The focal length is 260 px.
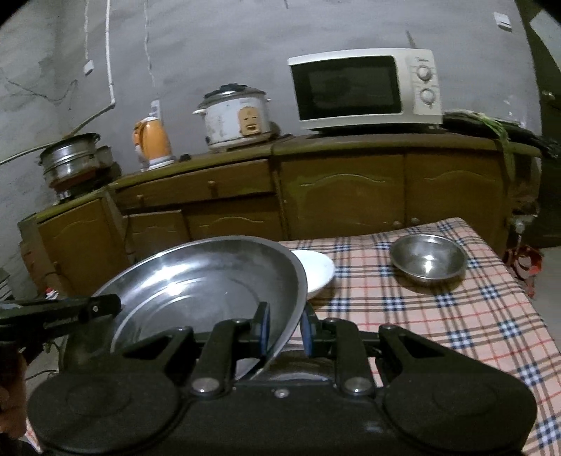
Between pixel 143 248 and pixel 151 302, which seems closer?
pixel 151 302

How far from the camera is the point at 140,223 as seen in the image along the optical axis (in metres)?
1.015

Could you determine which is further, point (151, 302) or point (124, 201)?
point (124, 201)

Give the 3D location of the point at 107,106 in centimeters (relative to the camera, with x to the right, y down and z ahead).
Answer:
(-119.8, -95.9, 130.4)

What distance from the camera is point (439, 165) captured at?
0.634 m

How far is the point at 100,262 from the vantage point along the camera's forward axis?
1.037 meters

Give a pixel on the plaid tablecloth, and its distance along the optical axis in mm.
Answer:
(455,315), 365 mm

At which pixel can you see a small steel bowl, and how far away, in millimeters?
[427,257], 510 millimeters

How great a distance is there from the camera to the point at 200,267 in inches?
9.05

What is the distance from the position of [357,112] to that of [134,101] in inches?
54.17

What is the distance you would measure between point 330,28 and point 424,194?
0.902 meters

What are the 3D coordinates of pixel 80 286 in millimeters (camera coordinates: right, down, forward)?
(-1005, 202, 1007)

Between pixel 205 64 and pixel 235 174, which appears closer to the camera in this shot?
pixel 235 174

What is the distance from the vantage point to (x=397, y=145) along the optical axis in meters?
0.645

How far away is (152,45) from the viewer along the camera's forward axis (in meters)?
1.065

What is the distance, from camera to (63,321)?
12.7 centimetres

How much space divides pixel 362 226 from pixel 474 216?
386mm

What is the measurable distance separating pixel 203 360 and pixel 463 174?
0.827 meters

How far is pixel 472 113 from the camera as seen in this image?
0.584m
